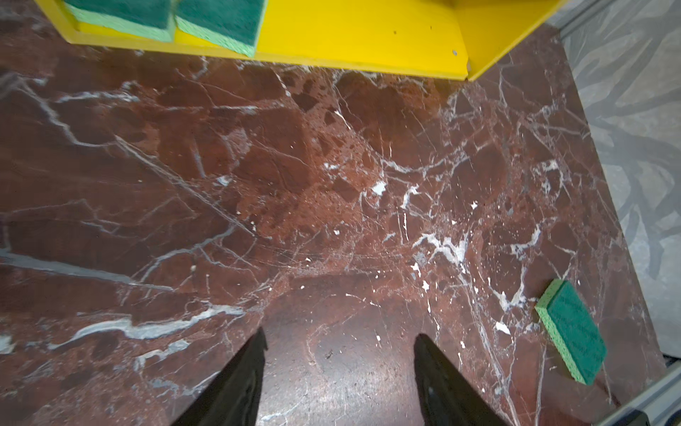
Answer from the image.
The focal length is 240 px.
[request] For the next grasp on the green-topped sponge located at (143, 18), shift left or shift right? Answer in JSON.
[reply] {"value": "left"}
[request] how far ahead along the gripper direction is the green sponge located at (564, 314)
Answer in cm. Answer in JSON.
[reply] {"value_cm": 18}
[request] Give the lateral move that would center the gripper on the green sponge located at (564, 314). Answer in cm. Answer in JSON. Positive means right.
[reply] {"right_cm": 32}
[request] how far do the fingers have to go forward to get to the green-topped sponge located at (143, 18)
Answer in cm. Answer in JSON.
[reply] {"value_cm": 20}
